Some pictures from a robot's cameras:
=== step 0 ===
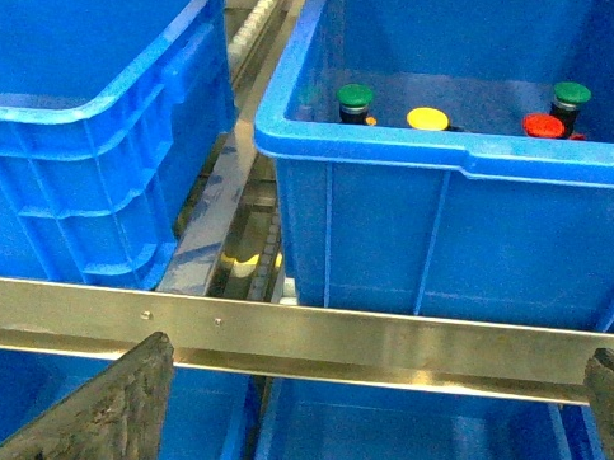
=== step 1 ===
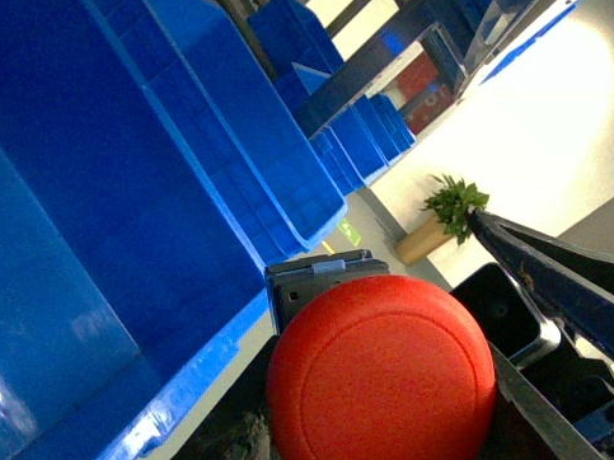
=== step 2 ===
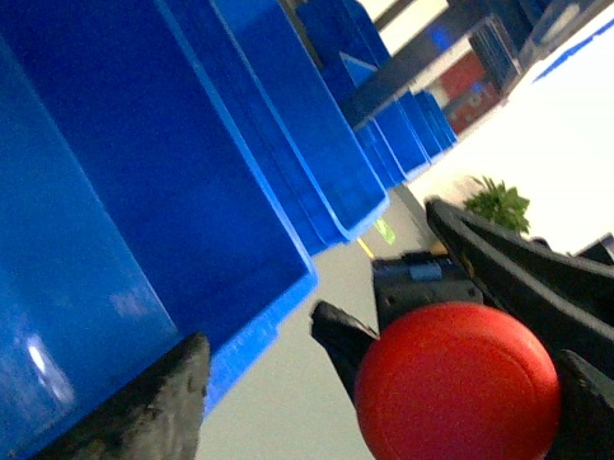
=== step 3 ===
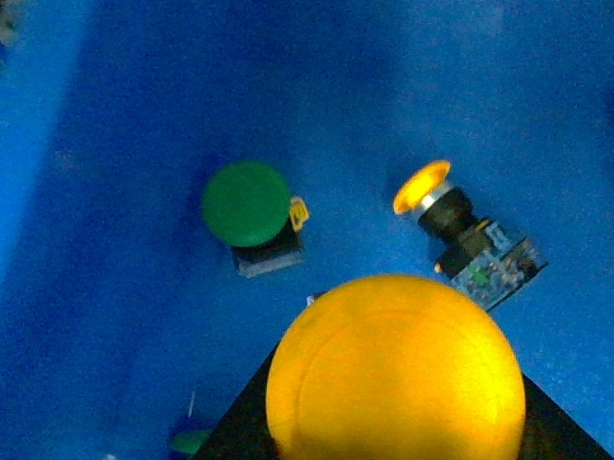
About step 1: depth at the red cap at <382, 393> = 7.7 cm
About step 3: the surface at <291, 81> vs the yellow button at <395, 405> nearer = the yellow button at <395, 405>
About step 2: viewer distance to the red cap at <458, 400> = 8.9 cm
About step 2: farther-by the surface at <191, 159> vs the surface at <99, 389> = 7.3 cm
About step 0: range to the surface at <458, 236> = 32.3 cm
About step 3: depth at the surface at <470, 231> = 24.7 cm
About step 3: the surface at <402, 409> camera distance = 7.1 cm
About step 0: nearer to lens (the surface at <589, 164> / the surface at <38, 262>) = the surface at <589, 164>
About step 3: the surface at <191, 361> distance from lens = 25.9 cm
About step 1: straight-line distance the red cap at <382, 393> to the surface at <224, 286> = 42.4 cm
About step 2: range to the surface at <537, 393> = 8.7 cm
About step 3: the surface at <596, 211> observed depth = 28.7 cm
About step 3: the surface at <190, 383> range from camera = 25.4 cm
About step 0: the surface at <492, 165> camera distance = 26.7 cm
